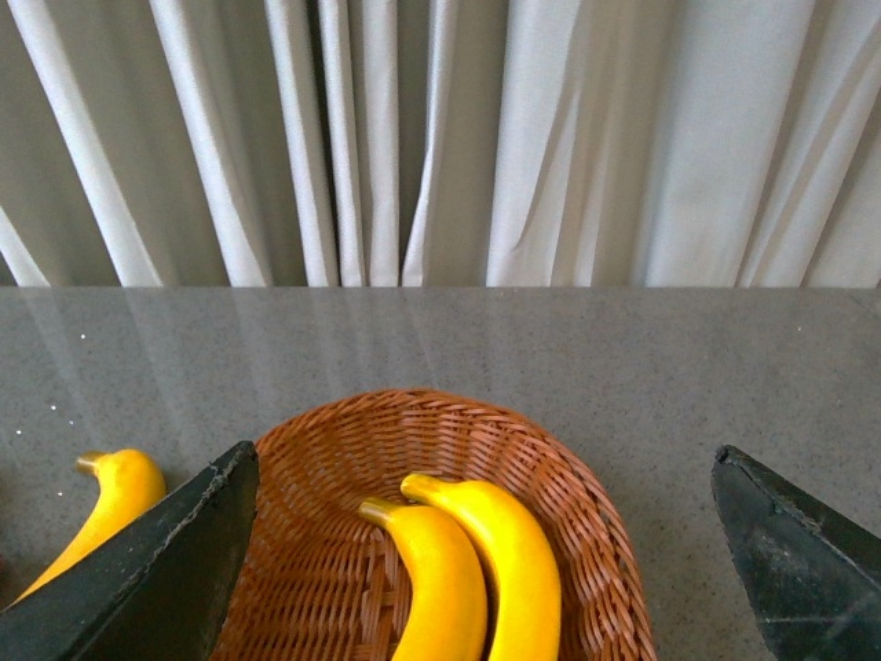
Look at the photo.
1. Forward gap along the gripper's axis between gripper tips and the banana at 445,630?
0.075 meters.
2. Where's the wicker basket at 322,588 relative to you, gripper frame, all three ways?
0.078 meters to the left, 0.220 meters down, 0.128 meters forward.
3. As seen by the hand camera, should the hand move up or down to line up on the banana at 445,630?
Down.
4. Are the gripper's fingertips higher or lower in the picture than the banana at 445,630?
Higher.
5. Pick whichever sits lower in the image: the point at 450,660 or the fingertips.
The point at 450,660.
